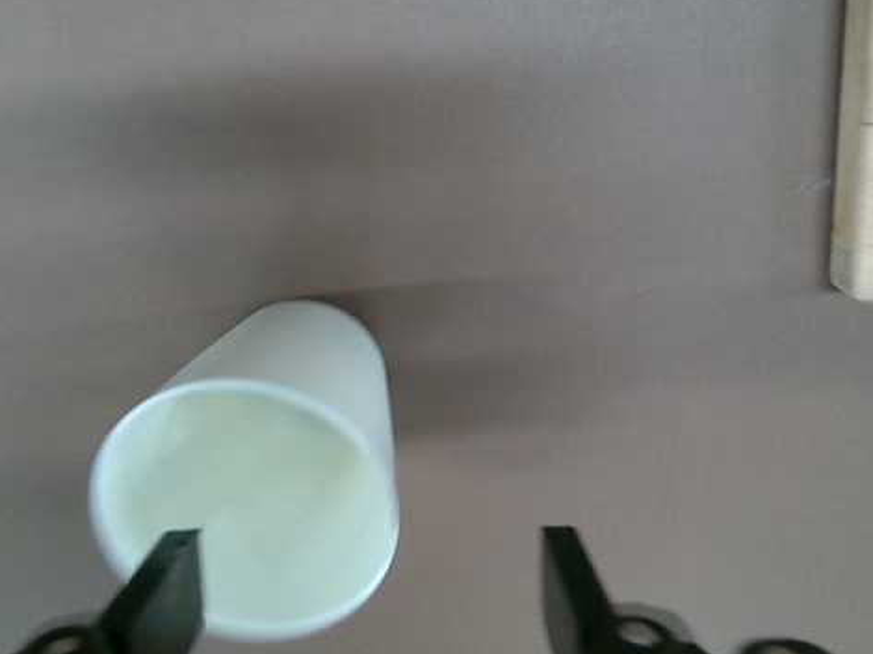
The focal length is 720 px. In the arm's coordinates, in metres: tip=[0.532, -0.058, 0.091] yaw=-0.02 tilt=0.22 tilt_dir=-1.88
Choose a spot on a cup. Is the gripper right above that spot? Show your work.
Cup: pixel (272, 485)
Where the gripper would land: (380, 495)
Error right in the image ≈ -0.035 m
Error up in the image ≈ -0.013 m
Image right, in the arm's axes = (cos(yaw), sin(yaw)) = (cos(-0.02), sin(-0.02)) = (1.000, -0.020)
Image up, in the arm's axes = (-sin(yaw), cos(yaw)) = (0.020, 1.000)
Move = error right * image right + error up * image up = -0.035 * (1.000, -0.020) + (-0.013) * (0.020, 1.000) = (-0.035, -0.012) m
Target = tip + move = (0.532, -0.058) + (-0.035, -0.012) = (0.497, -0.070) m
Length of the move = sqrt((-0.035)^2 + (-0.012)^2) = 0.037 m
Lined up (within 0.02 m)? 0.037 >= 0.02, so no
